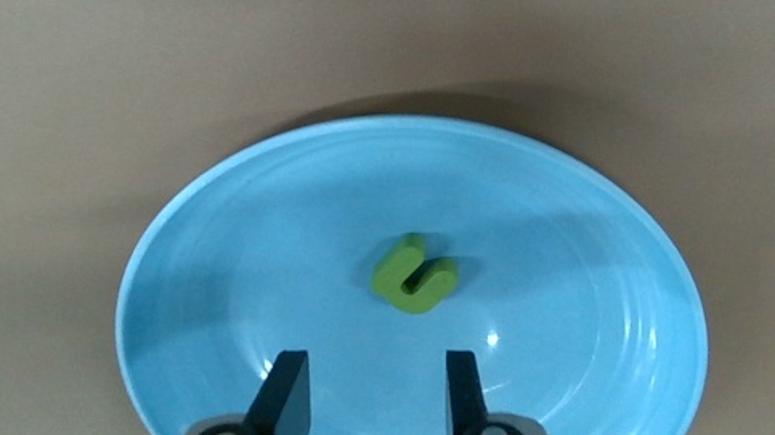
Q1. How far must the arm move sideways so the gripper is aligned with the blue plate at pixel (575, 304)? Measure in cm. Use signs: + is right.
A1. 6.7

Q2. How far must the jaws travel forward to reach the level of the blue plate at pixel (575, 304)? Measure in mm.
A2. 54

